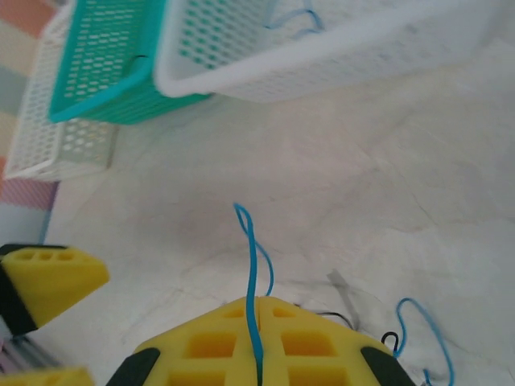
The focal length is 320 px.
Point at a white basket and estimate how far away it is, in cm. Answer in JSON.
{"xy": [217, 48], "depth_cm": 31.1}
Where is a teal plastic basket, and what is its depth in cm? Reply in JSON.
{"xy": [111, 94], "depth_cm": 32.5}
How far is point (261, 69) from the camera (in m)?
0.20
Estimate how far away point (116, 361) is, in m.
0.39
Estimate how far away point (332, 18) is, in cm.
29.3
